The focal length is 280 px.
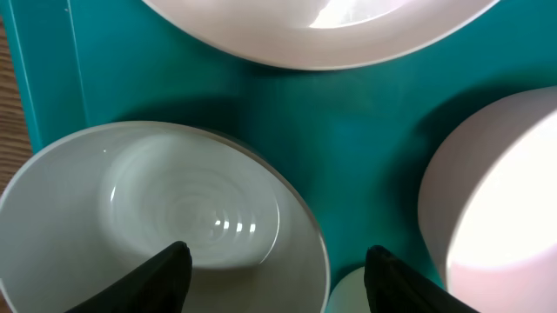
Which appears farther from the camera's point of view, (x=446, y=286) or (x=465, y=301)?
(x=465, y=301)

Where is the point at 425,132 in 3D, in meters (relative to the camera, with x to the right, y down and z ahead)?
(0.069, -0.012, 0.133)

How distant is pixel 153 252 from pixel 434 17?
169 millimetres

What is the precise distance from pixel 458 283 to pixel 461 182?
0.075 m

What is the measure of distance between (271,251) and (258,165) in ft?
0.160

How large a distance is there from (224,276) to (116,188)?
7.2 cm

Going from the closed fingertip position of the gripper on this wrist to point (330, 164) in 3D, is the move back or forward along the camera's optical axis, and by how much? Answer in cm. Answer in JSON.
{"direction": "forward", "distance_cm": 4.3}

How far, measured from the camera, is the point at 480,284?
0.483 ft

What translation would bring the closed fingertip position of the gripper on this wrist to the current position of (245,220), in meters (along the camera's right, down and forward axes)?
(-0.016, -0.002, 0.049)

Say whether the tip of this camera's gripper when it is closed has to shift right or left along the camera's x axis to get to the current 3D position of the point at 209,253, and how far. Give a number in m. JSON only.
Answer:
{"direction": "left", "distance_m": 0.036}

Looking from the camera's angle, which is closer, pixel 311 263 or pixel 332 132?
pixel 311 263

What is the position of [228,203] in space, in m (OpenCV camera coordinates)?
(-0.025, 0.023, 0.141)

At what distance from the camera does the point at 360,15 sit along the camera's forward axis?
0.115 m

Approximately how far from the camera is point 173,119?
0.427ft

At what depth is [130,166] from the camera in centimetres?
13.1

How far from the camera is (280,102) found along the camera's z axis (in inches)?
5.06

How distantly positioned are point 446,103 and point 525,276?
4.15 inches

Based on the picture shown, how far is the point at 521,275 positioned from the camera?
14.9 cm

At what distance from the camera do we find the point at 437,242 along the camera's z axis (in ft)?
0.357

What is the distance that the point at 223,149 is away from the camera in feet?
0.422

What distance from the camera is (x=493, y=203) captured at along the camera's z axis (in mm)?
145

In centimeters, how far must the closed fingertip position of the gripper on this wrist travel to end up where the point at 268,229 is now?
5.0

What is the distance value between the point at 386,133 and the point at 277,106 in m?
0.053

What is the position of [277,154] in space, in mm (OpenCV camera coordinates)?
(-1, -1, 136)
